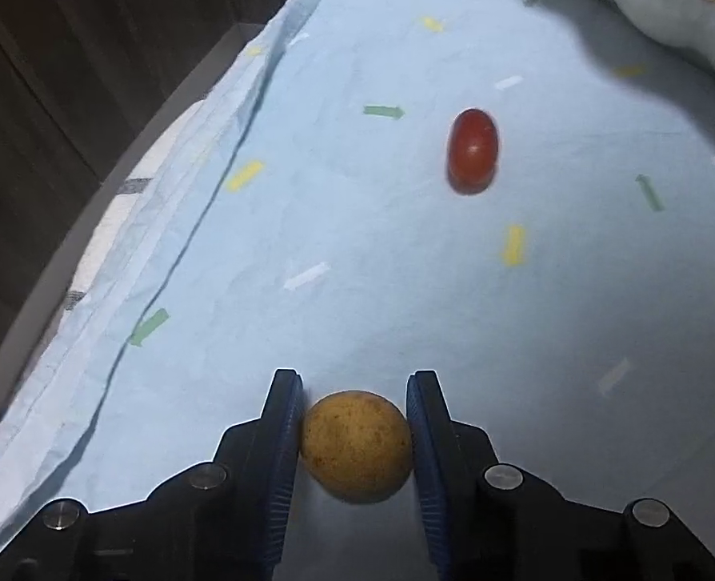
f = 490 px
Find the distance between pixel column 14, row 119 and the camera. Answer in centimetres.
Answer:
Approximately 52.7 cm.
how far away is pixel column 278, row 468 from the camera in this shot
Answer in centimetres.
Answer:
Approximately 8.3 cm.
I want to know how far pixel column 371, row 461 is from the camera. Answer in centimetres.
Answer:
Approximately 10.0 cm.
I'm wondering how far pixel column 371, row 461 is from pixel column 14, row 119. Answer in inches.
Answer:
Approximately 27.2 in.
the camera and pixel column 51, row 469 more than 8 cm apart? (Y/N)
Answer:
Y.
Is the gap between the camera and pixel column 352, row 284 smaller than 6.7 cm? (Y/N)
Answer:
N.
